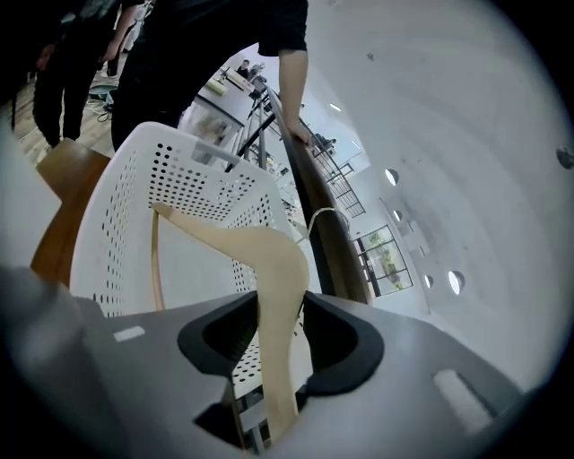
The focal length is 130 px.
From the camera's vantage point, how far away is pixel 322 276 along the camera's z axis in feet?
0.72

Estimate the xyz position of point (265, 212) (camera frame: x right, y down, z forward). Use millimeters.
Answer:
(-39, -30, 281)

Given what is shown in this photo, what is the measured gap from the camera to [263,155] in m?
0.69

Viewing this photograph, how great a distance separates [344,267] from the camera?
0.21 metres

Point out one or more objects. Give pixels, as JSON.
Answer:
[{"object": "hanger", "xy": [268, 261]}]

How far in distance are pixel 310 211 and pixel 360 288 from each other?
6.87 inches

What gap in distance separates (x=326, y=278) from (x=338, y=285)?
23mm

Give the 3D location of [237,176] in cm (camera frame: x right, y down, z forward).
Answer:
(-9.7, -10.5, 26.1)

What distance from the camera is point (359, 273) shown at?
20.9 centimetres

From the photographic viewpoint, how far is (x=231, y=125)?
834 millimetres

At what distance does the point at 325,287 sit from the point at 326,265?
36 millimetres

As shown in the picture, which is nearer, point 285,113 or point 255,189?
point 255,189

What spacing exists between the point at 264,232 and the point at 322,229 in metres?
0.16

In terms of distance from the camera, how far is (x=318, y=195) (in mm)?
300

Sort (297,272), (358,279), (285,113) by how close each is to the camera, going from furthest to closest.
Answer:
(285,113) > (358,279) > (297,272)

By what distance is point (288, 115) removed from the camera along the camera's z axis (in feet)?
1.35

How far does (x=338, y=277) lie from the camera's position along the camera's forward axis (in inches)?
7.93

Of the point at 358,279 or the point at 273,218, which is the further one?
the point at 273,218
